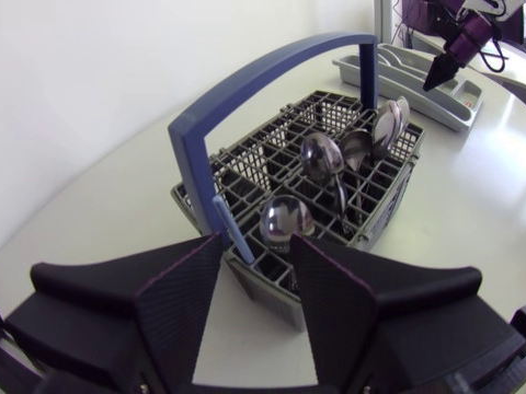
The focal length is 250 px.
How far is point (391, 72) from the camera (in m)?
0.494
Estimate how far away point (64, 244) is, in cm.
33.4
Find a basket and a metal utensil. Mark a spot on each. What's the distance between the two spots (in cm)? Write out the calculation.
Basket: at (252, 173), depth: about 21.8 cm
Metal utensil: at (286, 220), depth: about 14.9 cm
Offset in the image plane: about 3.7 cm
Depth offset = 21.8 - 14.9 = 6.9 cm
Total distance = sqrt(offset in the image plane^2 + depth offset^2) = sqrt(3.7^2 + 6.9^2) = 7.8 cm
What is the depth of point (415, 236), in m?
0.253
